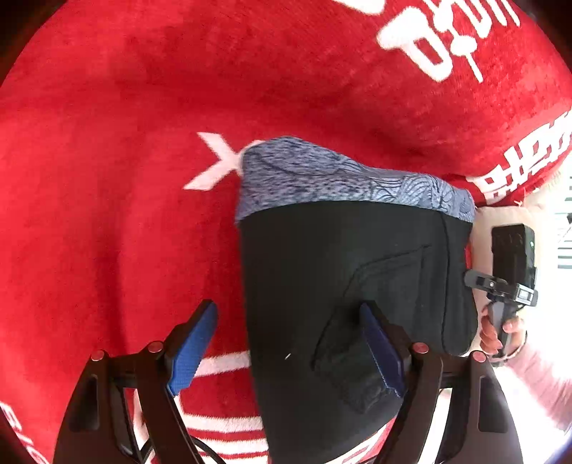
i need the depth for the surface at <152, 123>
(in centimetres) 12.8 cm.
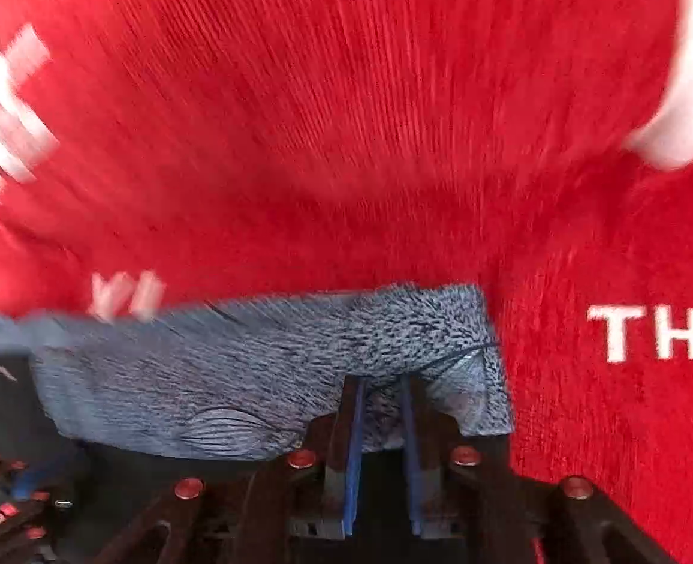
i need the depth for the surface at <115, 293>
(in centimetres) 23.6 cm.
